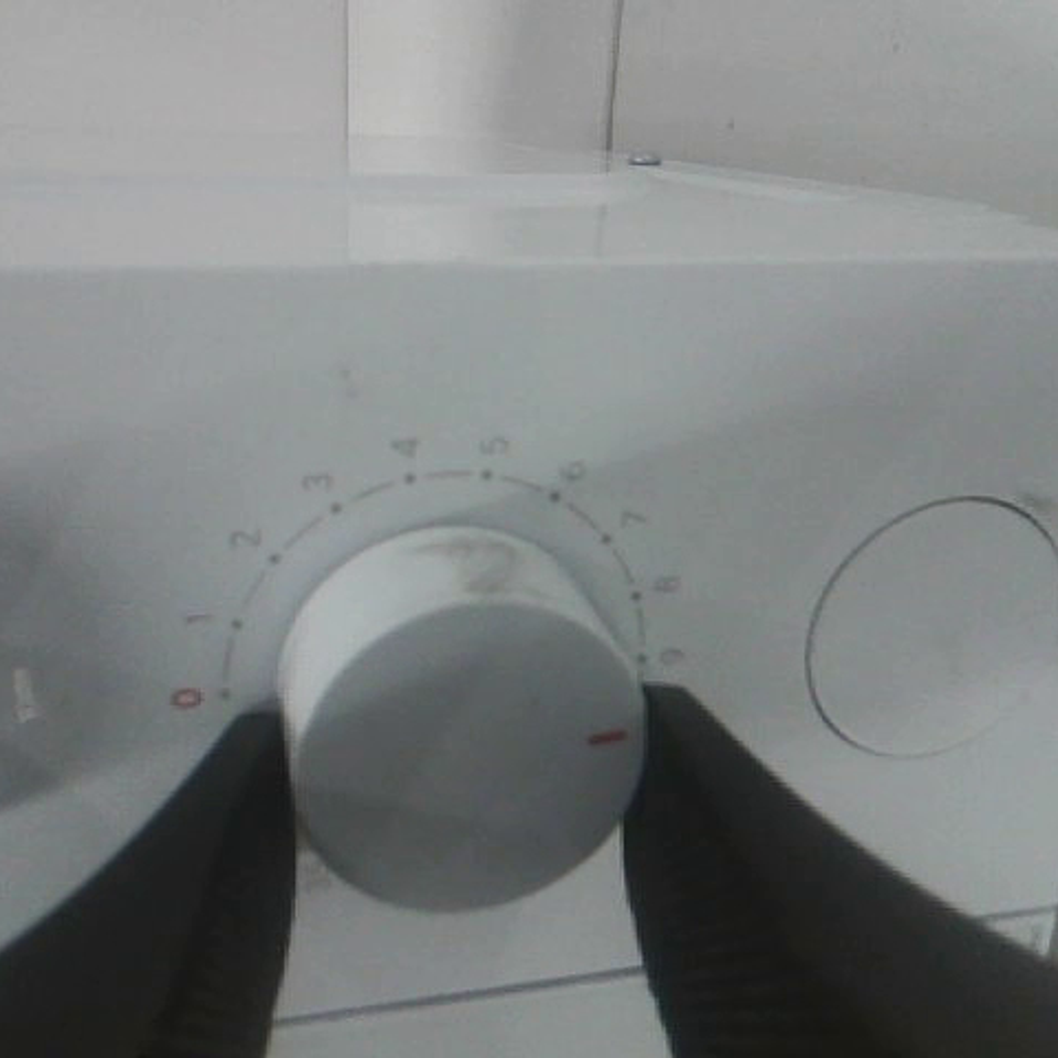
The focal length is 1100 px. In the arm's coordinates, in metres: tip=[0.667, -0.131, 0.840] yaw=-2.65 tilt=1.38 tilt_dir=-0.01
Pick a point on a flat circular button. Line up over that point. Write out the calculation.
Flat circular button: at (933, 627)
Spot straight below the gripper: (481, 861)
Gap right in the picture ≈ 0.000 m
Gap up in the picture ≈ 0.025 m
Picture right, in the arm's axes = (cos(yaw), sin(yaw)) = (cos(-2.65), sin(-2.65)) = (-0.882, -0.472)
Picture up, in the arm's axes = (-sin(yaw), cos(yaw)) = (0.472, -0.882)
Move = gap right × picture right + gap up × picture up = 0.000 × (-0.882, -0.472) + 0.025 × (0.472, -0.882) = (0.012, -0.022) m
Goal = tip + move = (0.667, -0.131) + (0.012, -0.022) = (0.679, -0.153) m
Length of the move = √(0.012² + (-0.022)²) = 0.025 m
Lined up to begin with (within 0.02 m)? 0.025 ≥ 0.02, so no
